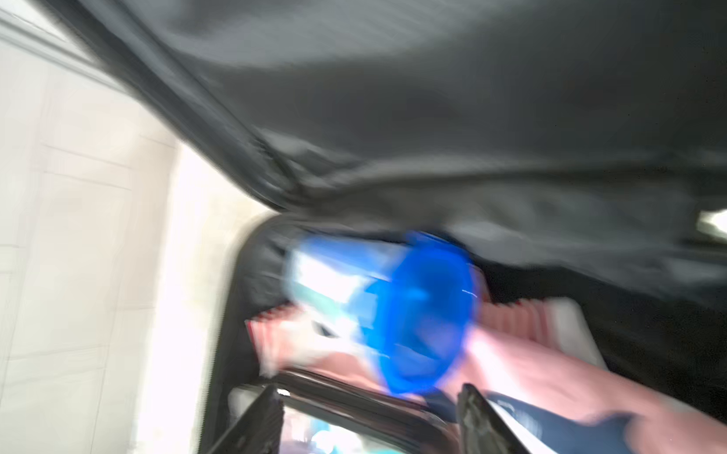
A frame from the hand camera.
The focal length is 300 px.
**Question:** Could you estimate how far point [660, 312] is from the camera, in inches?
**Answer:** I'd say 7 inches.

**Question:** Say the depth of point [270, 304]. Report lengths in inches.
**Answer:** I'd say 12 inches.

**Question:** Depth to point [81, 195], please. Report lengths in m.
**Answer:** Roughly 0.53 meters.

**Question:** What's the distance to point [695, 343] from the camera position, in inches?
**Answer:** About 6 inches from the camera.

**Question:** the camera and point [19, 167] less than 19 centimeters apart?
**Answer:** No

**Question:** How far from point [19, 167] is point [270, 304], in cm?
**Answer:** That's roughly 52 centimeters.

